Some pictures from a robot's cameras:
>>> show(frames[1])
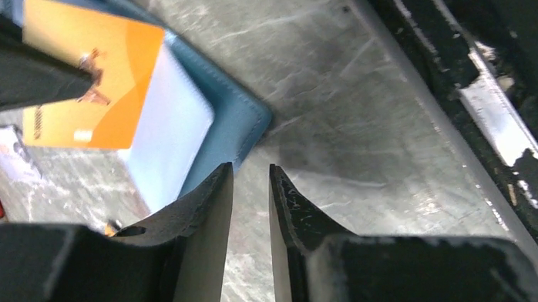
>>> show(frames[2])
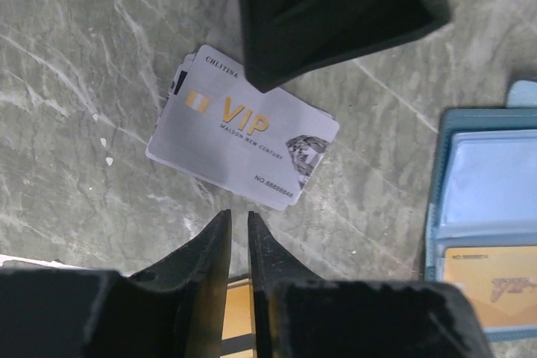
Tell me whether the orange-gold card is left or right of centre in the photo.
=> right
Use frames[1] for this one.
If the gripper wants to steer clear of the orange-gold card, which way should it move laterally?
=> right
